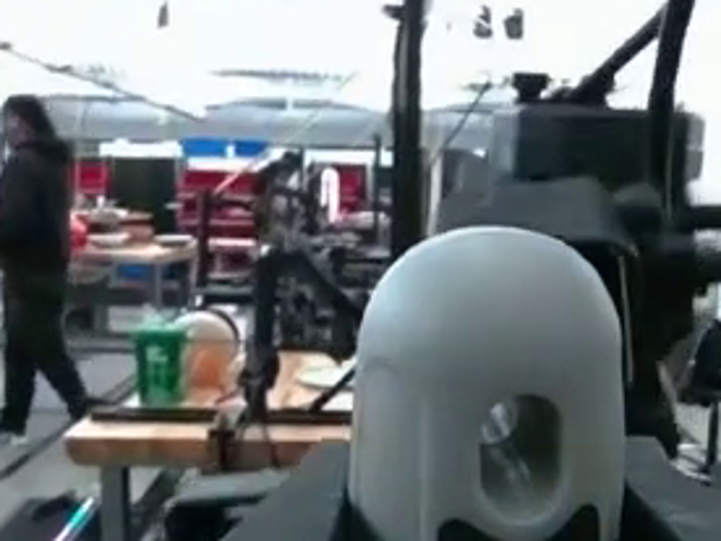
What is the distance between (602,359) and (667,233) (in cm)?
11.9

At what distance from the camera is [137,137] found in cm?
562.6

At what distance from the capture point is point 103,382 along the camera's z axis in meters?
4.81

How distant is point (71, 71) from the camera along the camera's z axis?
5.41m

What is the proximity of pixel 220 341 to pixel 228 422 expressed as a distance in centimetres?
31.2

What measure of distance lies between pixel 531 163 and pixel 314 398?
190.0 cm

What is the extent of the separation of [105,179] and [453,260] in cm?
563.8

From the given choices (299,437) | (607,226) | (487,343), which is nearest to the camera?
(487,343)

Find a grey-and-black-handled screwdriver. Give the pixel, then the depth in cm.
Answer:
(484,419), 7.8 cm

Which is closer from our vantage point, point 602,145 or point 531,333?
point 531,333

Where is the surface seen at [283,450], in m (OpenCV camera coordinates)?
(-0.174, 0.411, 1.915)

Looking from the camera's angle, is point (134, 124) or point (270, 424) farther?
point (134, 124)

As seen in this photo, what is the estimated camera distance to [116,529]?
76.13 inches

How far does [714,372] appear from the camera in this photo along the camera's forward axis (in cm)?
357.2

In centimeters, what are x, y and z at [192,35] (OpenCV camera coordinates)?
(-101.3, -141.4, 531.9)

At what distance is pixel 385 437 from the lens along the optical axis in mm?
81

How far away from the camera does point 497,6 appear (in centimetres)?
496.9

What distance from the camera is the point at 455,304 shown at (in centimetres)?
7.9
